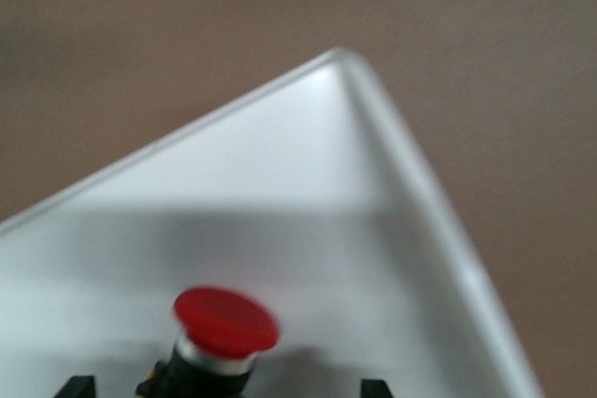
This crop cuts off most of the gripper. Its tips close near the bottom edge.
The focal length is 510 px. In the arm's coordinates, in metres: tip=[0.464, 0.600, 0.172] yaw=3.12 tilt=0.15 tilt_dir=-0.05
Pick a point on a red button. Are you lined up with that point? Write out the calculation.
Red button: pixel (232, 327)
Spot straight below the gripper: (242, 376)
Error right in the image ≈ -0.004 m
Error up in the image ≈ 0.015 m
Image right, in the arm's axes = (cos(yaw), sin(yaw)) = (cos(3.12), sin(3.12)) = (-1.000, 0.022)
Image up, in the arm's axes = (-sin(yaw), cos(yaw)) = (-0.022, -1.000)
Move = error right × image right + error up × image up = -0.004 × (-1.000, 0.022) + 0.015 × (-0.022, -1.000) = (0.004, -0.015) m
Target = tip + move = (0.464, 0.600) + (0.004, -0.015) = (0.468, 0.585) m
Distance to move = √(0.004² + (-0.015)²) = 0.016 m
Lined up (within 0.02 m)? 0.016 < 0.02, so yes
